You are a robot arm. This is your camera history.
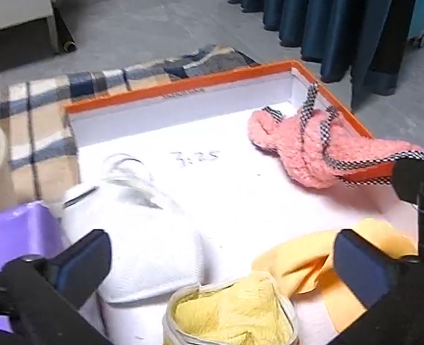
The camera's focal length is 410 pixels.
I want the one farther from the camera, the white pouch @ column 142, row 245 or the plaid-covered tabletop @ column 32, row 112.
the plaid-covered tabletop
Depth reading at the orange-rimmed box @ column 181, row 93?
approximately 38.2 cm
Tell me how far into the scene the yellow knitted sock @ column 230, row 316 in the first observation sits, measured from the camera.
approximately 20.9 cm
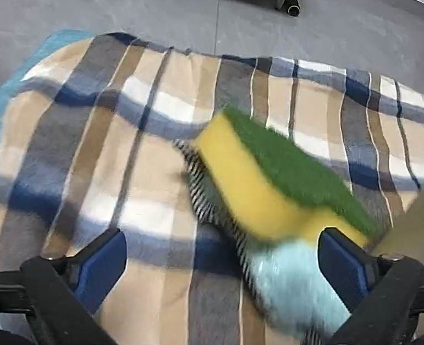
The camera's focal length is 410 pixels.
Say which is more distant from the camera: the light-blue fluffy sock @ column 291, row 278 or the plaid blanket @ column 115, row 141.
the plaid blanket
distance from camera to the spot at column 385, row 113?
approximately 36.2 cm
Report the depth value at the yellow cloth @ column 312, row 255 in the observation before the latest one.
approximately 23.5 cm
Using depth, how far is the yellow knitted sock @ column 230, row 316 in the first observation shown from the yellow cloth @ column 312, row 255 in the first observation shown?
approximately 6.2 cm
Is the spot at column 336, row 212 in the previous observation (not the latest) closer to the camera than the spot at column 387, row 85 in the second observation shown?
yep
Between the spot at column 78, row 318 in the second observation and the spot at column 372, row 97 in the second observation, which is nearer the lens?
the spot at column 78, row 318 in the second observation
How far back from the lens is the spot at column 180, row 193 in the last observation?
approximately 25.4 cm
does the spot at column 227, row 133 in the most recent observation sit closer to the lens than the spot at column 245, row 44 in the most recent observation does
yep
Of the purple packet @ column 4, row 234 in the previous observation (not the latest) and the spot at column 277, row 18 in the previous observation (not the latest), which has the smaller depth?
the purple packet @ column 4, row 234 in the previous observation (not the latest)
